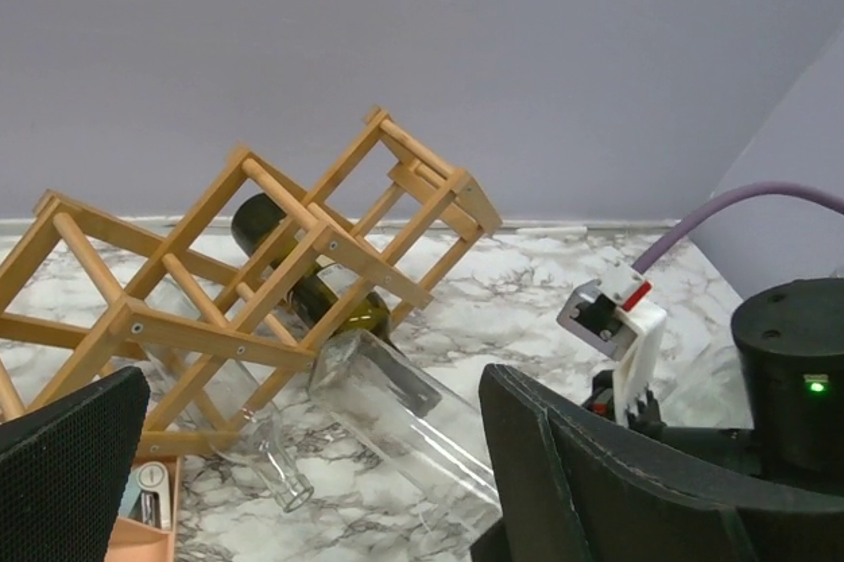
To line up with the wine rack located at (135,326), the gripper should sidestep left.
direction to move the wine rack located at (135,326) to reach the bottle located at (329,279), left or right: right
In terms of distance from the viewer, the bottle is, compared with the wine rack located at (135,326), farther.
